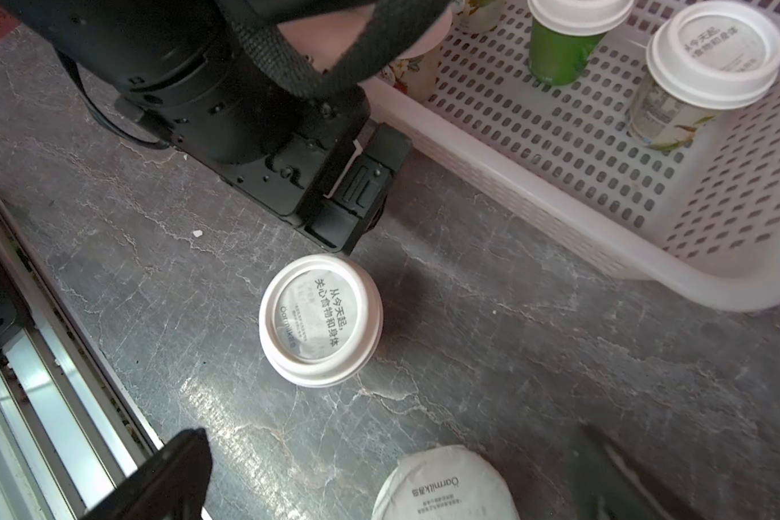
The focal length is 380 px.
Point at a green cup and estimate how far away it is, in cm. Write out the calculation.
Pixel: (557, 51)
Edges: (530, 49), (588, 61)
Span in the image = sqrt((588 - 530)^2 + (61 - 49)^2) = 59 px
True span ≈ 4.6 cm
Distance = focal length * true span / span in the image = 380 * 4.6 / 59 = 29.6 cm
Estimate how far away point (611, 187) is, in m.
0.304
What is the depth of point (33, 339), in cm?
31.7
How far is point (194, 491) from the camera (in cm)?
9.2
